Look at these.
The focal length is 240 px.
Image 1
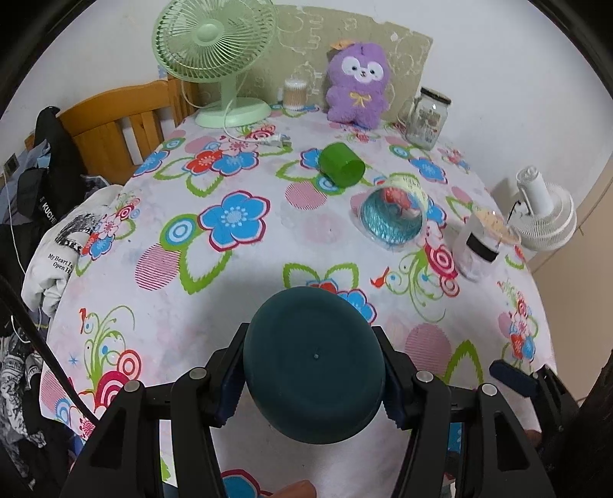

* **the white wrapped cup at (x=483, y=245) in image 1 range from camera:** 21cm
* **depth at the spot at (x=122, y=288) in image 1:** 19cm
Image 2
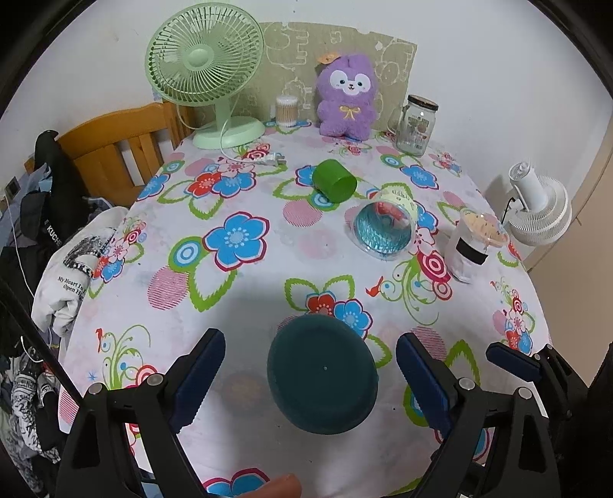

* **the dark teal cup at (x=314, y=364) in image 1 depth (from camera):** 8cm
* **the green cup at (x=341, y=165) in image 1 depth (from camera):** 28cm
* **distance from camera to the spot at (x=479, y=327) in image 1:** 22cm
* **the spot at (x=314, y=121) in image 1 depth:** 44cm
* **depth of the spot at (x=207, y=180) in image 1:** 29cm
